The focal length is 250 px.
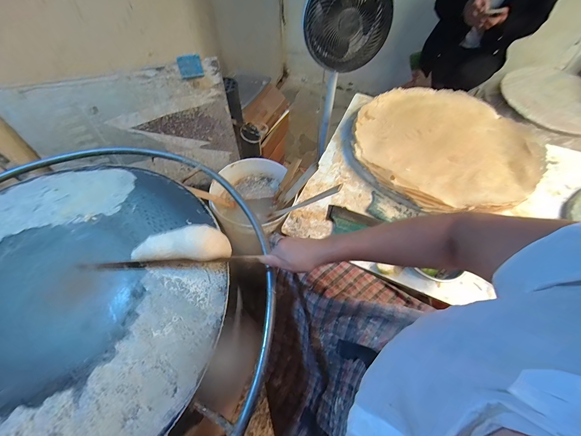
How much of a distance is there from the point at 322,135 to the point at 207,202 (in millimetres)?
752

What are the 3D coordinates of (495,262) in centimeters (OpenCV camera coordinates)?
(26.1, 5.6, 32.4)

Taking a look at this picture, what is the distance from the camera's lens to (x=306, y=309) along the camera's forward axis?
0.584 metres

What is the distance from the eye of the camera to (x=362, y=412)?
0.268 m

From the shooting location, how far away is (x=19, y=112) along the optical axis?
27.21 inches

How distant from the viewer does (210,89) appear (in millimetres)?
803

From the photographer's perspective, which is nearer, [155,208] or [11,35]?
[155,208]

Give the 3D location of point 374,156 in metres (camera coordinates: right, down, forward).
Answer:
(0.292, -0.212, 0.884)

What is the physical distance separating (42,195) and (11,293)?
22.8cm

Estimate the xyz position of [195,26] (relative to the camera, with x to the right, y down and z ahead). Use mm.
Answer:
(-443, -892, 1186)

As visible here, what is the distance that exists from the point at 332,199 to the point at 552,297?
2.110 ft

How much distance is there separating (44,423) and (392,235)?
1.909 ft

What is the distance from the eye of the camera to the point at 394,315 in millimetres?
501

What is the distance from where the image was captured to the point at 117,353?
418 mm

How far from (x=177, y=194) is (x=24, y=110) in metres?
0.530

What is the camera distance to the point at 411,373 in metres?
0.243

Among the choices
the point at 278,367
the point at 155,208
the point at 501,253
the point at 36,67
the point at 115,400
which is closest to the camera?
the point at 501,253

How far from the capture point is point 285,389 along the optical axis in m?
0.616

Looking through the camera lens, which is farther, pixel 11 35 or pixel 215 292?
pixel 11 35

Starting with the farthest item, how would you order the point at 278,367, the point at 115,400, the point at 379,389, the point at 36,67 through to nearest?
1. the point at 36,67
2. the point at 278,367
3. the point at 115,400
4. the point at 379,389

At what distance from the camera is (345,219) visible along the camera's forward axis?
77.6 centimetres

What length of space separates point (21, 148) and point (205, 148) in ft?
1.722

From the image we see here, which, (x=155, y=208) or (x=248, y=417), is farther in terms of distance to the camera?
(x=155, y=208)
